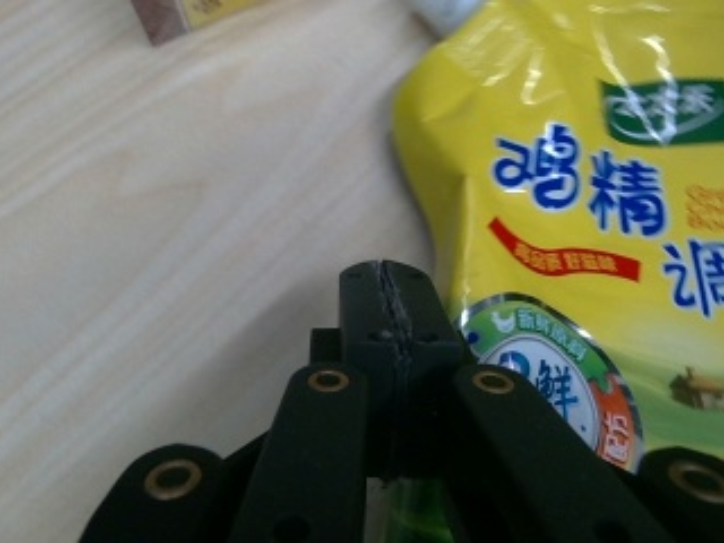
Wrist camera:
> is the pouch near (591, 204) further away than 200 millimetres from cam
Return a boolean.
False
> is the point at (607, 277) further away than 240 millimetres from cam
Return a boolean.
False
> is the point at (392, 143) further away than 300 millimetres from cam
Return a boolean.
False
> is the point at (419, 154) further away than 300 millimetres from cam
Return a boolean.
False
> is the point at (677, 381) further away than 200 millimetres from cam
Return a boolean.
False
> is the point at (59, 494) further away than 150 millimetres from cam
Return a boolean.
False
